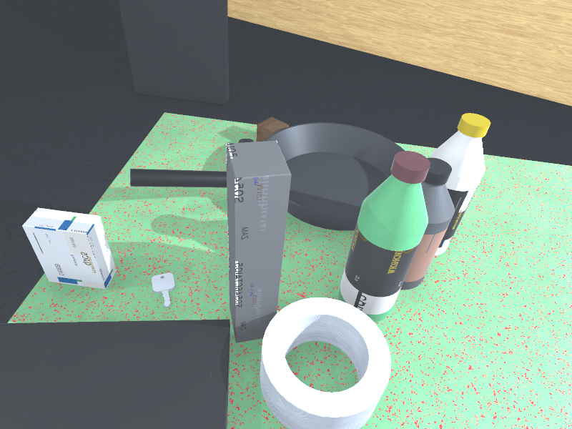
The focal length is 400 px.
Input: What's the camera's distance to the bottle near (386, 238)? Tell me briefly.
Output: The depth is 0.360 m.
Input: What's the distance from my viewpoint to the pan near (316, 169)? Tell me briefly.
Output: It's 0.648 m away.
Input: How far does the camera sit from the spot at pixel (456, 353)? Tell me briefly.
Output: 0.423 m.
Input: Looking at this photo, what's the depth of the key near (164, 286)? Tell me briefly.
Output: Somewhere near 0.453 m.
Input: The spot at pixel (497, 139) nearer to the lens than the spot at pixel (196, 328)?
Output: nope
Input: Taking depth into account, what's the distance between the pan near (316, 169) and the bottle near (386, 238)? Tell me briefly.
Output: 0.305 m
